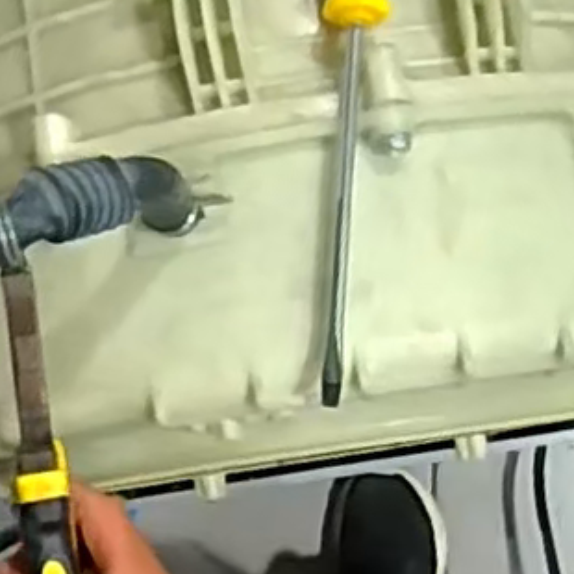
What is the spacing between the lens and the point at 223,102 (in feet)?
1.478

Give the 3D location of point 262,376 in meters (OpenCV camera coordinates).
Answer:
(-0.010, 0.034, 0.440)

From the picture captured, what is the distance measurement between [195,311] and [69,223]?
8.8 centimetres

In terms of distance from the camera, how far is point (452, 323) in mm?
450

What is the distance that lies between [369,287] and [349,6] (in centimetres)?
10.8

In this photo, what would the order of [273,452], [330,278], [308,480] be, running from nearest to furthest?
[330,278] < [273,452] < [308,480]

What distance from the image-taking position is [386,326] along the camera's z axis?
1.467 ft

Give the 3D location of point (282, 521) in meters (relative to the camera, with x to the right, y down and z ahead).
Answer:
(-0.005, 0.244, 1.199)

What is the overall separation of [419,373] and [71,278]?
14.2 centimetres

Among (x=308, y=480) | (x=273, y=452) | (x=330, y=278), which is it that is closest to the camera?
(x=330, y=278)

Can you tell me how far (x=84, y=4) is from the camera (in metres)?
0.475

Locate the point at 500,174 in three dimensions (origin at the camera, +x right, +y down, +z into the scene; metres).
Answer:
(0.083, -0.044, 0.458)

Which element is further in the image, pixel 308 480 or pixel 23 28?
pixel 308 480

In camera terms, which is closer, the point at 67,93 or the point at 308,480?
the point at 67,93

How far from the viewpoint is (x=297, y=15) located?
46.2cm

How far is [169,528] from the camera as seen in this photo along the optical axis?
1.165 meters

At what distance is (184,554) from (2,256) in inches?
33.64

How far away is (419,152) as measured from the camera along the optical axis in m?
0.452

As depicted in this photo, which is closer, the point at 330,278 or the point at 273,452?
the point at 330,278

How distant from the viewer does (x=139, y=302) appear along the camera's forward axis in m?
0.451

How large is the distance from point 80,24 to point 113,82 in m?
0.030

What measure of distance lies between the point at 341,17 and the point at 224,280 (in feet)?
0.365

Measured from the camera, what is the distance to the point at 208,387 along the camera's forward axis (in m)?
0.445
